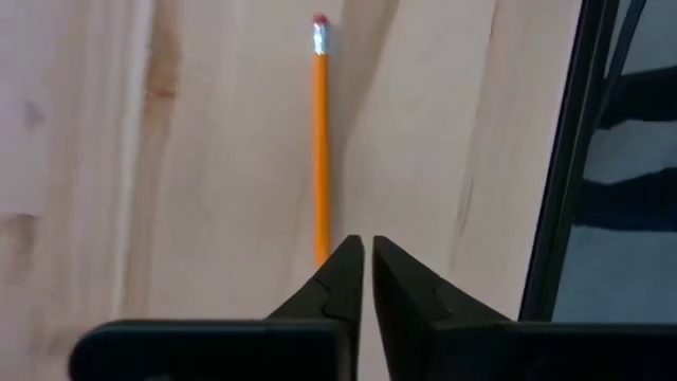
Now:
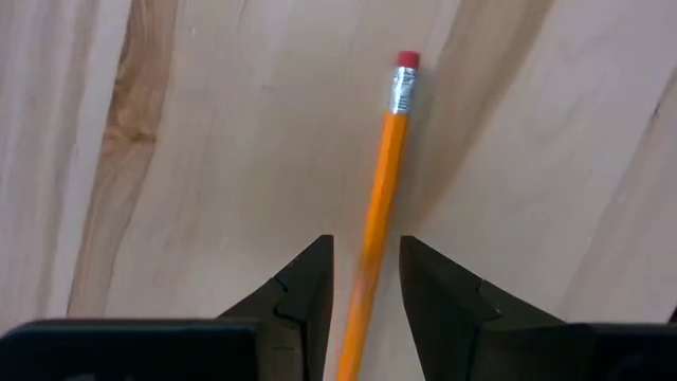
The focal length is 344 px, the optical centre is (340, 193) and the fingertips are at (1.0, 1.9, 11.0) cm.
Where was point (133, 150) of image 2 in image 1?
[161, 105]
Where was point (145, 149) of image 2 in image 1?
[167, 106]
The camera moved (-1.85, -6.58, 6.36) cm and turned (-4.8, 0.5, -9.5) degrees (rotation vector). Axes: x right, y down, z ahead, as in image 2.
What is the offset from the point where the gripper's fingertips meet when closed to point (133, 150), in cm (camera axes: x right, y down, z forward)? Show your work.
Match in image 1: (161, 105)
Lens distortion: small
Corrected for the turn = (161, 105) rotated by (4.8, -0.5, 9.5) degrees = (172, 43)
Disparity in y = 43 - 150 = -107 px
Pixels from centre = 43 - 193 = -150 px
Depth = (focal length × move down - pixels from centre × move ahead) / disparity = (344 × (-6.58) - (-150) × 6.36) / (-107) = (-2263.52 - (-954)) / (-107) = -1309.52 / (-107) = 12.2 cm
Right of the camera = (x - centre x) × depth / focal length = (133 - 340) × 12.2 / 344 = -7.3 cm
Down from the camera = (y - centre y) × depth / focal length = (150 - 193) × 12.2 / 344 = -1.5 cm
From the fingertips = (right, down, depth) - fingertips = (-7.3, -1.5, 12.2) - (1.0, 1.9, 11.0) = (-8.3, -3.4, 1.2) cm
Would the fingertips close on that exact spot? no
